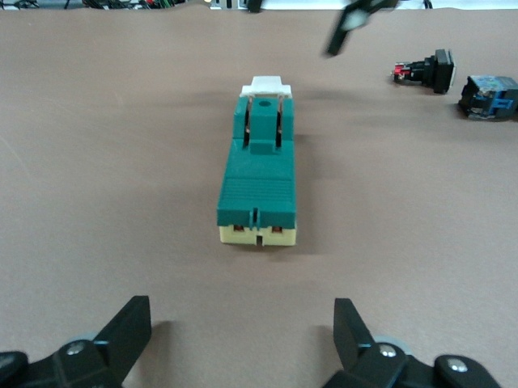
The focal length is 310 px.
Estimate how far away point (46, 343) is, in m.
0.141
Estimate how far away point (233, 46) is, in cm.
46.9
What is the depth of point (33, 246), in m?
0.183
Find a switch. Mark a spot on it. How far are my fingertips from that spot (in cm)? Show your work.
Where the fingertips would meet: at (241, 315), depth ~ 16.4 cm
Switch: at (260, 186), depth ~ 17.9 cm
Ahead = object depth - fingertip depth = 17.9 - 16.4 = 1.5 cm
Right of the fingertips ~ 1.0 cm
Down from the fingertips ~ -6.9 cm
Distance = sqrt(ahead**2 + right**2 + down**2) = sqrt(1.5**2 + 1.0**2 + (-6.9)**2) = 7.1 cm
